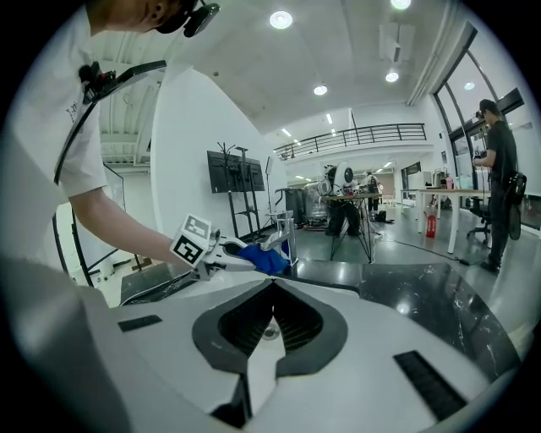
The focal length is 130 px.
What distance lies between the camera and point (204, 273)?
9.79 inches

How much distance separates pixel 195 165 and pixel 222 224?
0.994 metres

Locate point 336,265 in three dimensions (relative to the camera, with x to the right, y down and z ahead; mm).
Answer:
(193, 146, 358)

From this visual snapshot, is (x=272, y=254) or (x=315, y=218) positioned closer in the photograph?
(x=272, y=254)

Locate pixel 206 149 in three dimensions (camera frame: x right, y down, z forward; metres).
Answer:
(-1.004, -1.033, 1.656)

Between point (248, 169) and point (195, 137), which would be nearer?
point (195, 137)

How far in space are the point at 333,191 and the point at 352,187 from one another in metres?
0.241

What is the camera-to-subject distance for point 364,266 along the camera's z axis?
1.039ft

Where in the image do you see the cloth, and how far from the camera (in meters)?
(264, 258), 0.291 meters

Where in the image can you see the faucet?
[283, 233]

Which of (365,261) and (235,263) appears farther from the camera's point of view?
(365,261)

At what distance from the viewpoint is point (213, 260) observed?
0.241m

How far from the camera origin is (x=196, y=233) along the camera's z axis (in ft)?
0.749

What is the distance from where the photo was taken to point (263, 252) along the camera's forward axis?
0.292m

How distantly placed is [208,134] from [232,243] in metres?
2.120

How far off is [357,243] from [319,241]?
62.9 centimetres

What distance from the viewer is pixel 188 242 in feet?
0.688

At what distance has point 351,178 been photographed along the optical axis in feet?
4.437

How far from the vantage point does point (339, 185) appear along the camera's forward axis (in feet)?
4.397
